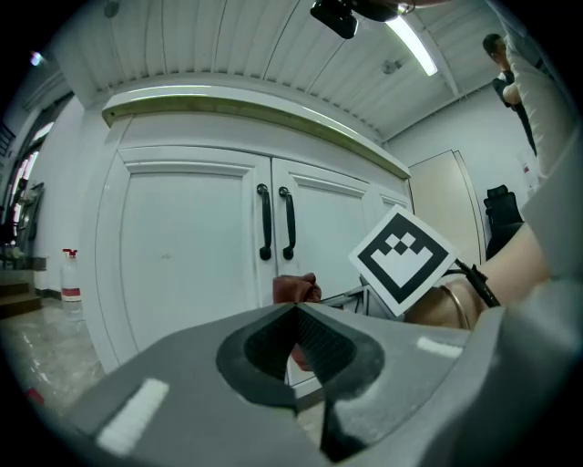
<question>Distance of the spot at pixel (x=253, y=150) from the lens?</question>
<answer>approx. 222 millimetres</answer>
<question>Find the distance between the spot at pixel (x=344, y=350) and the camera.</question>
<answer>approx. 56 millimetres</answer>
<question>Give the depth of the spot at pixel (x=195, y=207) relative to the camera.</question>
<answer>approx. 175 millimetres</answer>
